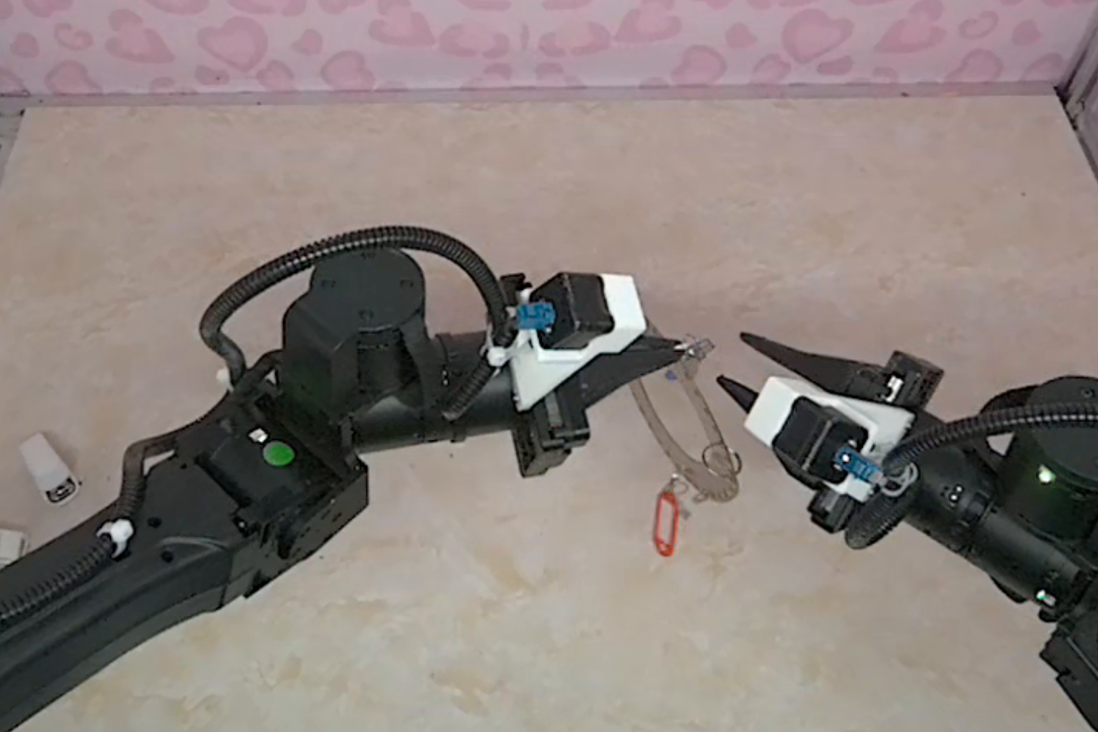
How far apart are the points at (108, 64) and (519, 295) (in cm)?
74.9
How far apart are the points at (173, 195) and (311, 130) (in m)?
0.157
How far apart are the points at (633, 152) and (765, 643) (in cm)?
50.1
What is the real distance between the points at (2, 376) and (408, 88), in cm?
50.6
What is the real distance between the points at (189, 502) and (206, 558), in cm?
2.8
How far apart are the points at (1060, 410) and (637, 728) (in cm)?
44.5
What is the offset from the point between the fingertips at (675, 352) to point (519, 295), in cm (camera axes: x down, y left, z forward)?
-3.5, 9.1, -2.5
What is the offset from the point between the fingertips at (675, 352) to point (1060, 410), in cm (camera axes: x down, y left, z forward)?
0.7, -15.0, -14.0
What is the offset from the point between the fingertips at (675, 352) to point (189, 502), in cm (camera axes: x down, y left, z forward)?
5.3, 25.0, -12.5
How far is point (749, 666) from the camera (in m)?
0.860
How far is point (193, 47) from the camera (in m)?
1.220
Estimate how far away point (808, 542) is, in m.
0.921
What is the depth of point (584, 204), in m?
1.149
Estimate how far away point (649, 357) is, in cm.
64.4
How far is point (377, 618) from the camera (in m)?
0.886
